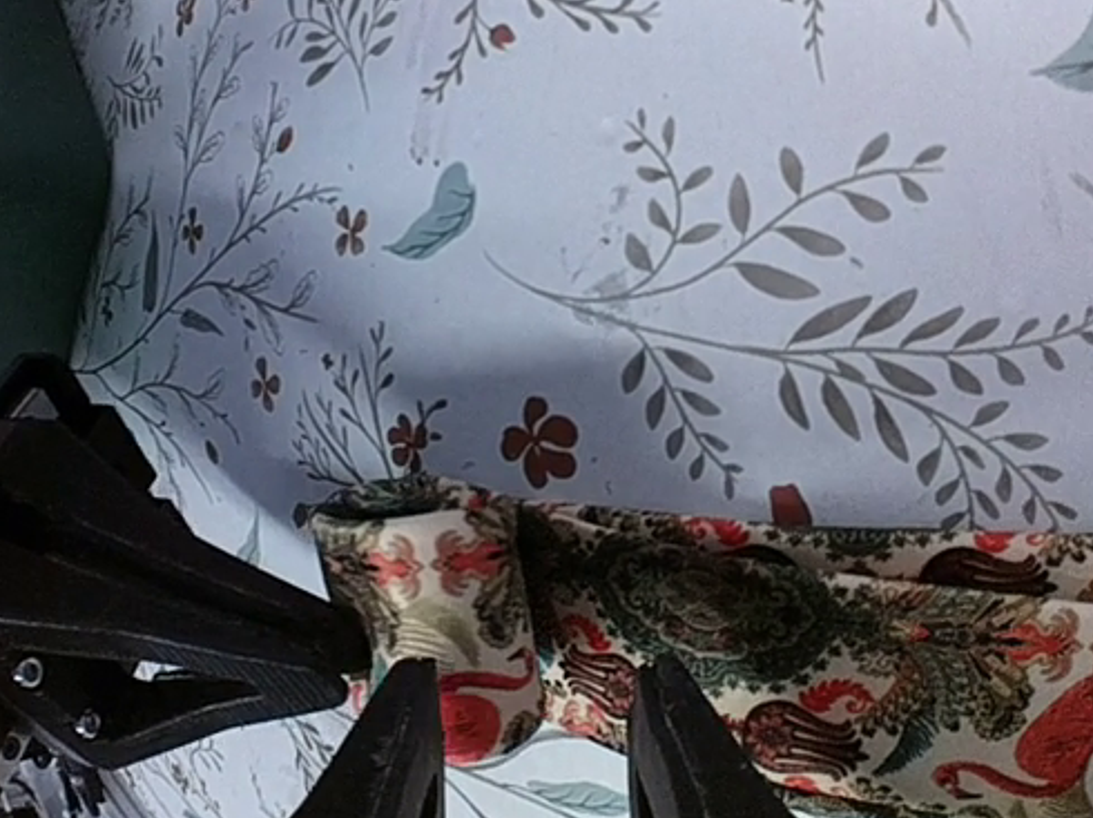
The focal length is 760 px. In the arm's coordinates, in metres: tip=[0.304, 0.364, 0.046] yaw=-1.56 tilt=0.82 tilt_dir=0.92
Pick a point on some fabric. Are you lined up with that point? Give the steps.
Fabric: pixel (926, 680)
Where the gripper would land, going straight down: (636, 629)
Gap right in the picture ≈ 0.047 m
Gap up in the picture ≈ 0.000 m
Picture right, in the arm's axes = (cos(yaw), sin(yaw)) = (cos(-1.56), sin(-1.56)) = (0.011, -1.000)
Picture up, in the arm's axes = (-sin(yaw), cos(yaw)) = (1.000, 0.011)
Move = gap right × picture right + gap up × picture up = 0.047 × (0.011, -1.000) + 0.000 × (1.000, 0.011) = (0.001, -0.047) m
Target = tip + move = (0.304, 0.364) + (0.001, -0.047) = (0.305, 0.317) m
Distance to move = √(0.001² + (-0.047)²) = 0.047 m
Lined up (within 0.02 m)? 0.047 ≥ 0.02, so no
